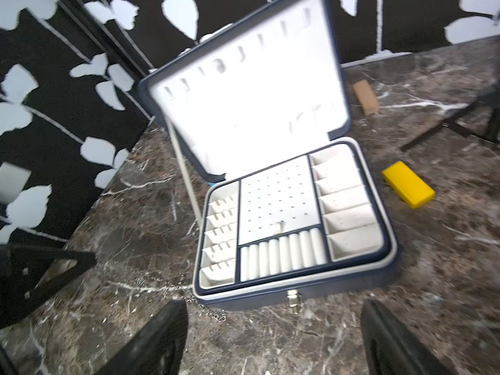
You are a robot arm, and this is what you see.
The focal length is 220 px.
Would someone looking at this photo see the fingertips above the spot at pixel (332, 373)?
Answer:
Yep
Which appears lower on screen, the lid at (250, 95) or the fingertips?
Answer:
The fingertips
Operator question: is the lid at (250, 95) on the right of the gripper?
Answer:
Nope
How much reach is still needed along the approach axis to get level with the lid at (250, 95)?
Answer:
Approx. 9.3 inches
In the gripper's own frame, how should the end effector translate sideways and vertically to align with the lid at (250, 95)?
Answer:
Left: 1.1 inches, then up: 2.0 inches
